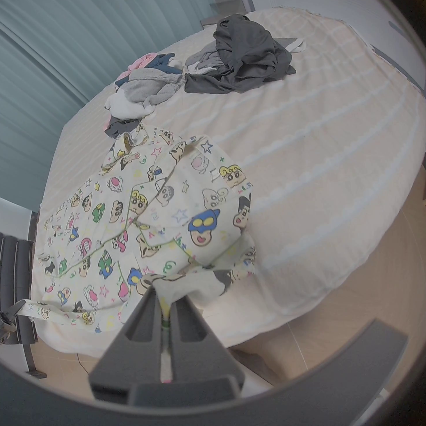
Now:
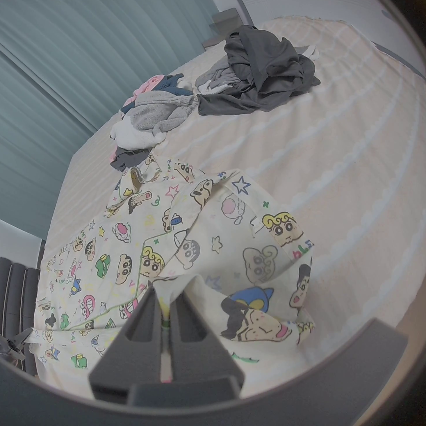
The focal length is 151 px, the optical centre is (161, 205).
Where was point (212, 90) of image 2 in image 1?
[199, 71]
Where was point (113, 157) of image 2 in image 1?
[107, 126]
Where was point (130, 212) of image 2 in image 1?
[122, 169]
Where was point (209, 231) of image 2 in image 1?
[180, 178]
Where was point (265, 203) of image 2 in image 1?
[221, 159]
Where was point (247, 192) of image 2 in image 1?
[211, 151]
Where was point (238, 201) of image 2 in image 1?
[204, 158]
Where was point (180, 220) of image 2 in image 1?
[160, 171]
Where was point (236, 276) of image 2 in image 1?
[197, 205]
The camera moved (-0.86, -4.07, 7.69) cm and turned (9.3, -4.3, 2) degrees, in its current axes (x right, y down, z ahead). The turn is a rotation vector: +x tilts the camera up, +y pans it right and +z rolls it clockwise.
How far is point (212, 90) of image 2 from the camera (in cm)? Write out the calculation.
Match in image 1: (199, 71)
Lens distortion: too large to triangulate
Depth by eye ≈ 36.1 cm
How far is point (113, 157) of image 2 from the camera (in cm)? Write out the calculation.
Match in image 1: (107, 126)
Lens distortion: too large to triangulate
Depth by eye ≈ 50.1 cm
